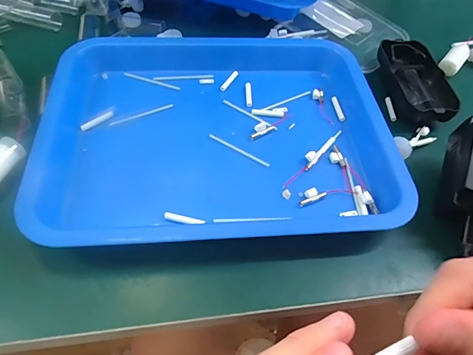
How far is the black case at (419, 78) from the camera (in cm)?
37.0
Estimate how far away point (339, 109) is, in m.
0.351
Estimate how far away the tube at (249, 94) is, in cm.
35.7
